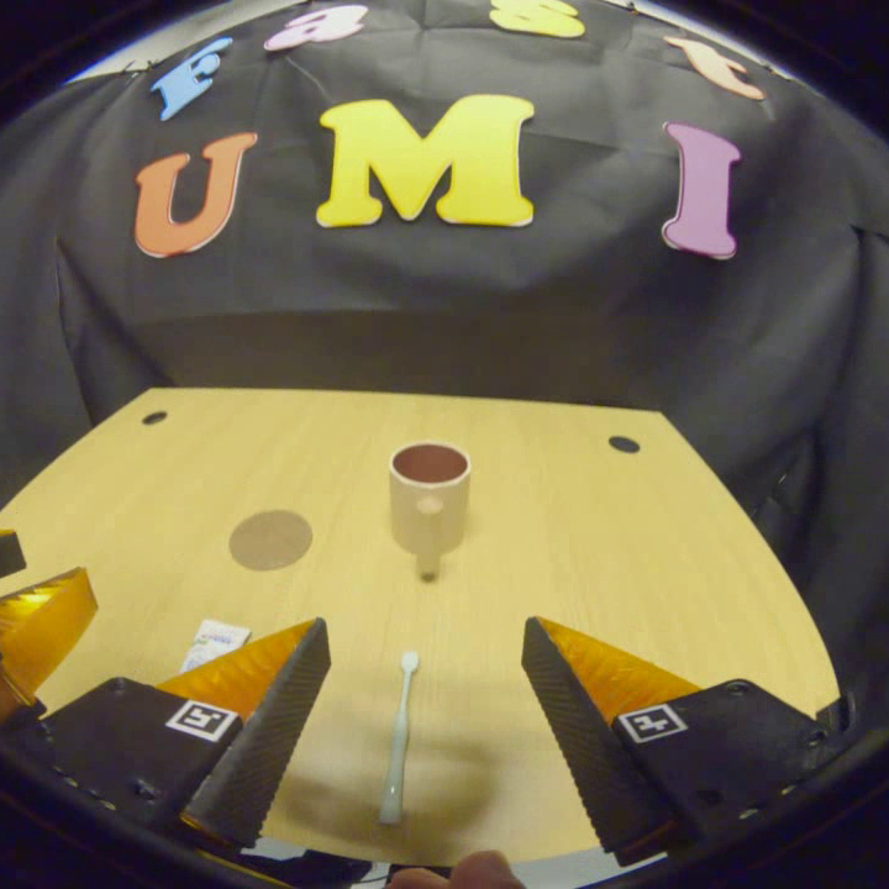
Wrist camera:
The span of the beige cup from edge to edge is 6.9cm.
